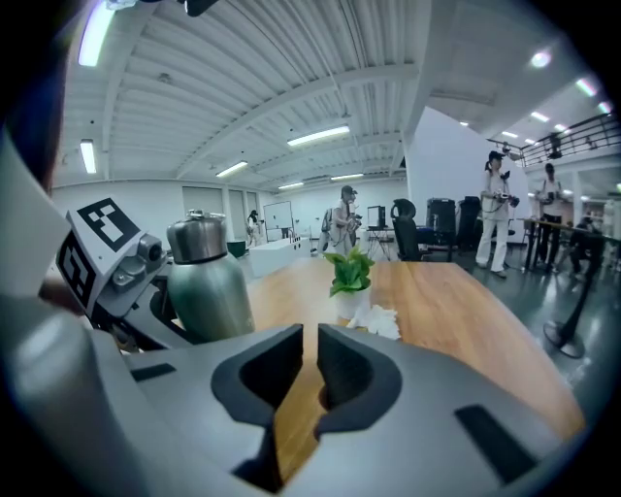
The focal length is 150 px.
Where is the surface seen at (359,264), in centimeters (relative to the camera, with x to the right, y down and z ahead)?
(11.5, 3.4, 34.1)

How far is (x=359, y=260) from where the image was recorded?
1.125ft

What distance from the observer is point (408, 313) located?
0.350m

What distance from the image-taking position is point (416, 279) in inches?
21.25

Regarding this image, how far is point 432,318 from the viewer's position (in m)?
0.302

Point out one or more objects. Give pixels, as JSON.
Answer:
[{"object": "cup", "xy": [205, 291]}]

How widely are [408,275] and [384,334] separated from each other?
420 millimetres

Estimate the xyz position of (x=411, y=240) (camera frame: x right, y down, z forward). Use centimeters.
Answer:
(74.1, -7.5, 95.6)

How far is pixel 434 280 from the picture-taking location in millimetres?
502

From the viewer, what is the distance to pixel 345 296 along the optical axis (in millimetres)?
317

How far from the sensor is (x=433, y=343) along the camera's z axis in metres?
0.229

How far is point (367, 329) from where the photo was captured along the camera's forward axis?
0.309 metres

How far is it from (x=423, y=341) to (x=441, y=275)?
1.492ft
